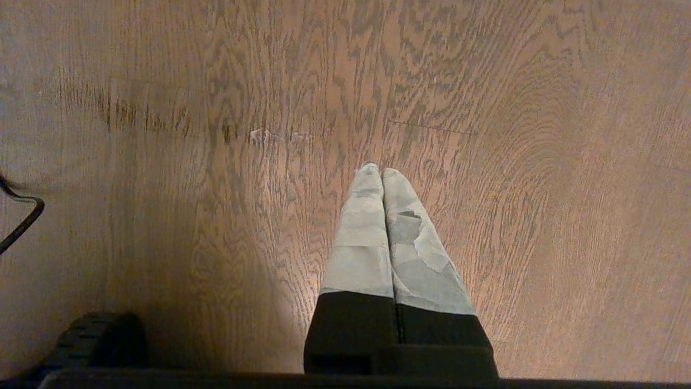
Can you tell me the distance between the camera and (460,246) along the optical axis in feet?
1.818

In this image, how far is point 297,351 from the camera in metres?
0.598

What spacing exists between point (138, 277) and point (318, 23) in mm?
485

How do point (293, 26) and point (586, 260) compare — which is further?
point (586, 260)

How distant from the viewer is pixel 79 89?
487 mm

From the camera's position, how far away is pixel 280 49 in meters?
0.482

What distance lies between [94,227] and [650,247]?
0.893 meters

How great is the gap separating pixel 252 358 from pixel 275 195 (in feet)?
0.980

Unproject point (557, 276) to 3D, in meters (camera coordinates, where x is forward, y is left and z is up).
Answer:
(0.569, -0.345, -0.134)

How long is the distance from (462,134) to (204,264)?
0.452 m

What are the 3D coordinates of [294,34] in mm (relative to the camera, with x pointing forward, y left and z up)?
(478, 75, 223)

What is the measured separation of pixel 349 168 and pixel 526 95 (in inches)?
11.04

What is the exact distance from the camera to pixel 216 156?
51.5 centimetres

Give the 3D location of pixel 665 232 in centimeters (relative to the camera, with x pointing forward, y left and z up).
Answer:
(55.4, -51.2, -6.0)

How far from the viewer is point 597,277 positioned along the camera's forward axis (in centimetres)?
57.0

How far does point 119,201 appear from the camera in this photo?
528 mm

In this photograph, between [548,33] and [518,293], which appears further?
[518,293]

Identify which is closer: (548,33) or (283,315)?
(548,33)

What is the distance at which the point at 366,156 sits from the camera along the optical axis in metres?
0.519

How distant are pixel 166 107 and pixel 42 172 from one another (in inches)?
8.67

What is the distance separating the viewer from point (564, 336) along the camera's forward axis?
1.951 ft
